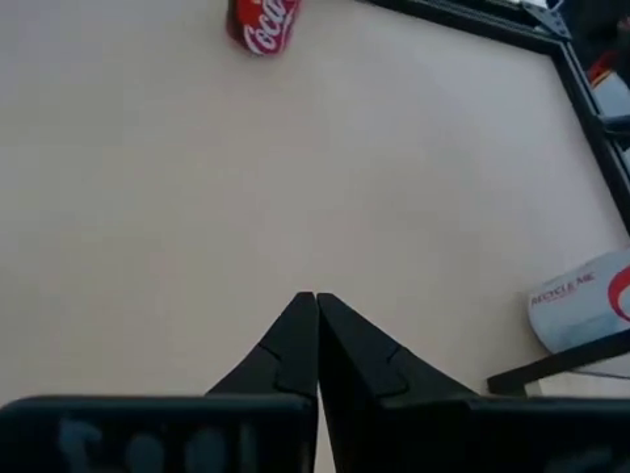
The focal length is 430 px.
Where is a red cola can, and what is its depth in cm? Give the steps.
Position in the image: (260, 30)
Edges: (227, 27), (290, 27)
Size in pixels = 290 - 227 = 63 px
True size: about 5.9 cm
Distance = focal length * true size / size in pixels = 430 * 5.9 / 63 = 40.3 cm
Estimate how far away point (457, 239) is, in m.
0.36
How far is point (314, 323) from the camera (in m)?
0.09
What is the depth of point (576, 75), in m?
0.52
